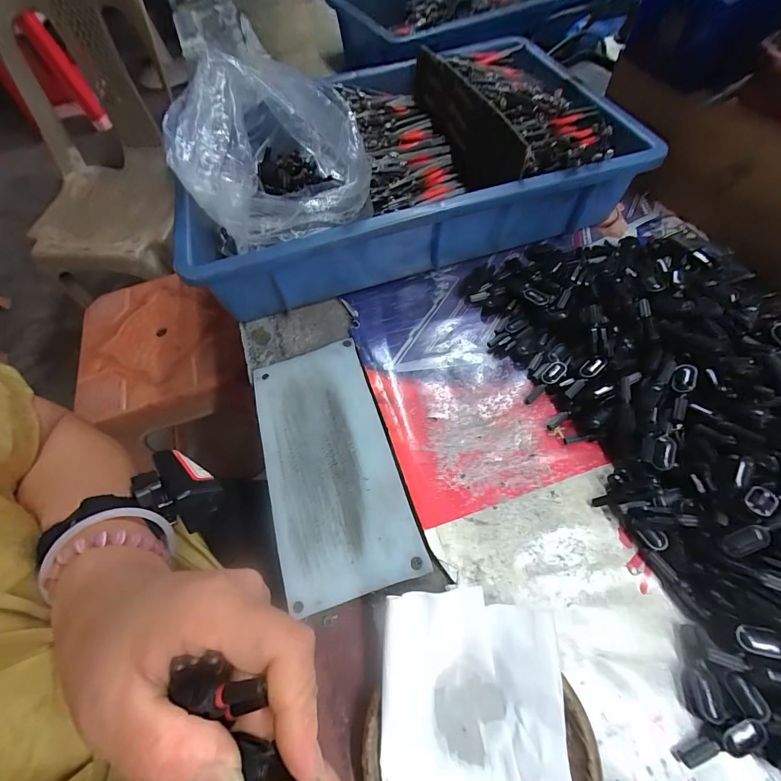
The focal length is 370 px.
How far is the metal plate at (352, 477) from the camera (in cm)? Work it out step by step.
Edges: (280, 362), (363, 596)
True span ~ 19.2 cm
Span in pixels = sqrt((363 - 280)**2 + (596 - 362)**2) = 248 px
Depth = focal length * true span / span in pixels = 370 * 19.2 / 248 = 28.6 cm
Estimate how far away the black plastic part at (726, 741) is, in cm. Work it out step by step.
Edges: (672, 754), (767, 732)
True span ~ 5.1 cm
Span in pixels = sqrt((767 - 672)**2 + (754 - 732)**2) = 98 px
Depth = focal length * true span / span in pixels = 370 * 5.1 / 98 = 19.3 cm
